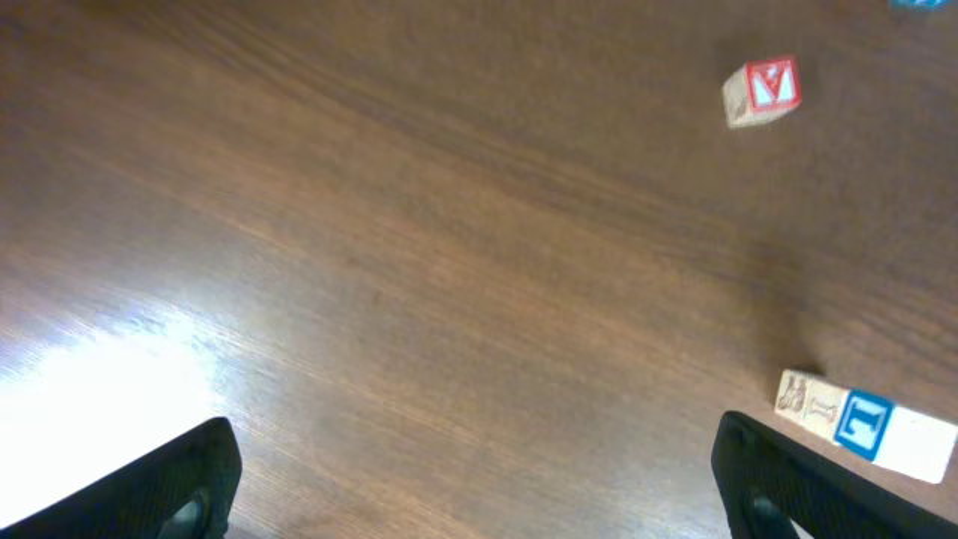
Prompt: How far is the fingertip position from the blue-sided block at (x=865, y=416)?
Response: The fingertips are 250 millimeters from the blue-sided block at (x=865, y=416).

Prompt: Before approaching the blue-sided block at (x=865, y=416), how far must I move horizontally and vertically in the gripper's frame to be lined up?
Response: The sideways and vertical offset from the gripper's axis to the blue-sided block at (x=865, y=416) is 196 millimeters right and 102 millimeters down.

